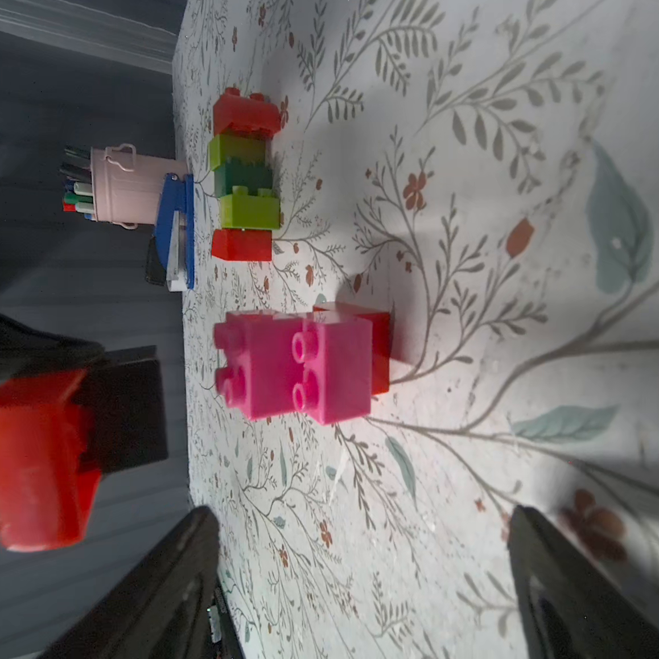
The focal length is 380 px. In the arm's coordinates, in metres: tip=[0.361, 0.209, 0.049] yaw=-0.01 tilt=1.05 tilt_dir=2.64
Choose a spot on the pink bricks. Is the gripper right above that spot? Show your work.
Pink bricks: pixel (294, 367)
Going straight down, the gripper lands at: (485, 485)
Offset right in the picture ≈ -0.047 m
Offset up in the picture ≈ 0.031 m
Picture right, in the arm's axes = (cos(yaw), sin(yaw)) = (cos(-0.01), sin(-0.01)) = (1.000, -0.010)
Picture up, in the arm's axes = (-sin(yaw), cos(yaw)) = (0.010, 1.000)
Move = offset right × picture right + offset up × picture up = -0.047 × (1.000, -0.010) + 0.031 × (0.010, 1.000) = (-0.047, 0.031) m
New position = tip + move = (0.361, 0.209) + (-0.047, 0.031) = (0.314, 0.240) m
Distance to move = √((-0.047)² + 0.031²) = 0.056 m
Lined up (within 0.02 m)? 0.056 ≥ 0.02, so no
